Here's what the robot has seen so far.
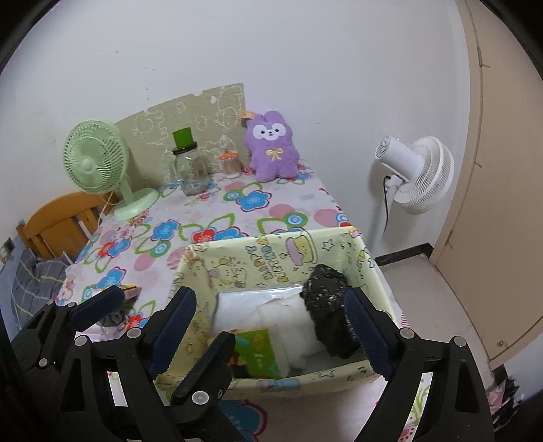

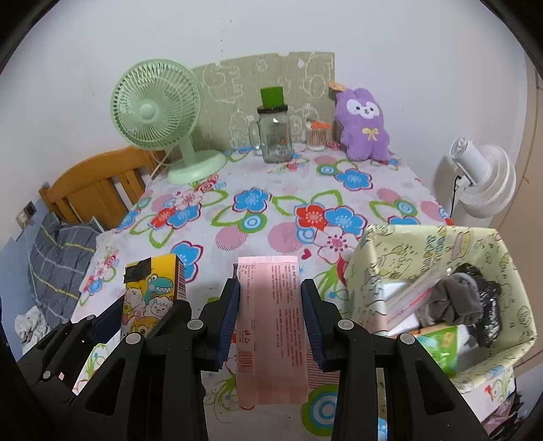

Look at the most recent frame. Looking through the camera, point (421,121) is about 48.6 cm away.
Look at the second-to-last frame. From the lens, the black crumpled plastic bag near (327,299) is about 18.9 cm away.
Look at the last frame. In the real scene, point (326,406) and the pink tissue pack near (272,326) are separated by 13.2 cm, point to point.
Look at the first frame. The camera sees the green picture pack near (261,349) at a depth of 16.5 cm.
